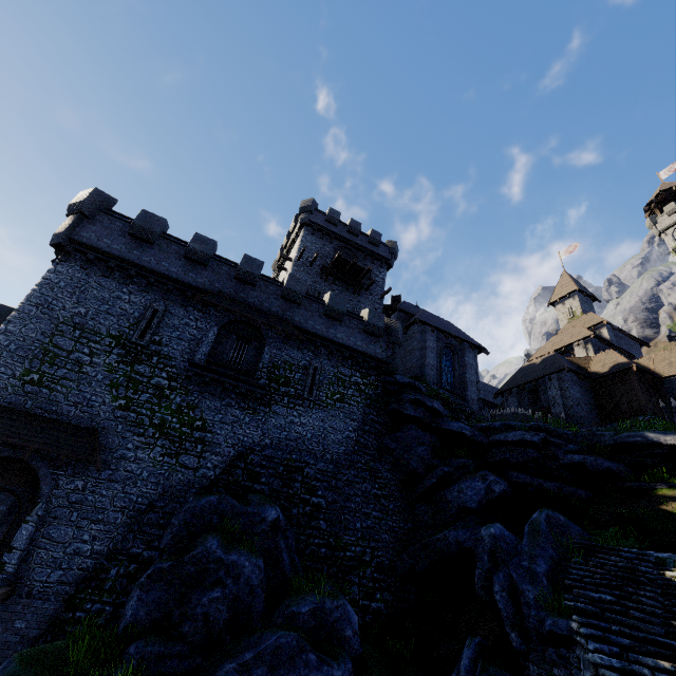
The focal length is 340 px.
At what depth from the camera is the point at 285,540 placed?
1447 centimetres

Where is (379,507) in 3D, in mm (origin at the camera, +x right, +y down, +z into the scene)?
(2230, 9059, 18062)

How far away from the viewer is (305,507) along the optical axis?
53.8ft

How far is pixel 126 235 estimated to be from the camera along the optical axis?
738 inches

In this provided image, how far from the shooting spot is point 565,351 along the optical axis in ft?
111

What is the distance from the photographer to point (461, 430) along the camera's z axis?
67.5 ft

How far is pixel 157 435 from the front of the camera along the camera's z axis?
15594 millimetres

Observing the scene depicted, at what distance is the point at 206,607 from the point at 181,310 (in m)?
13.7

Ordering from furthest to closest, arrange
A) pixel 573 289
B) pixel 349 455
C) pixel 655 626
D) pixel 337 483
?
pixel 573 289
pixel 349 455
pixel 337 483
pixel 655 626

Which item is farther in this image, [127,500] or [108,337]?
[108,337]

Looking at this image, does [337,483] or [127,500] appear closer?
[127,500]

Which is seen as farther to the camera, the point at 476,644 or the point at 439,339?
the point at 439,339

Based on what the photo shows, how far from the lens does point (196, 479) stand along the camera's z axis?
15.5 metres

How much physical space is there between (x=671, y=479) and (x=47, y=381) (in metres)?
29.6

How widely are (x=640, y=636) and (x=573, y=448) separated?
12.3 metres

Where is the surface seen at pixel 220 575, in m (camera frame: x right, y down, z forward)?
(-3.91, 7.88, 11.23)

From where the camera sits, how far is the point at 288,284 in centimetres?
2150

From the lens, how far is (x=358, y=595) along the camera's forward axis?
15242 millimetres

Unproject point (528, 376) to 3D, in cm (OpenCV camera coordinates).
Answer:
(1684, 341, 2986)

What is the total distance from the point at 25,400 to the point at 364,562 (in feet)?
54.4

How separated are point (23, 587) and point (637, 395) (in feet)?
115

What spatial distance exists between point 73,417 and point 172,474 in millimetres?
4832

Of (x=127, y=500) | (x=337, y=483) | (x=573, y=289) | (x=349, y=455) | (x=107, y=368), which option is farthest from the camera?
(x=573, y=289)
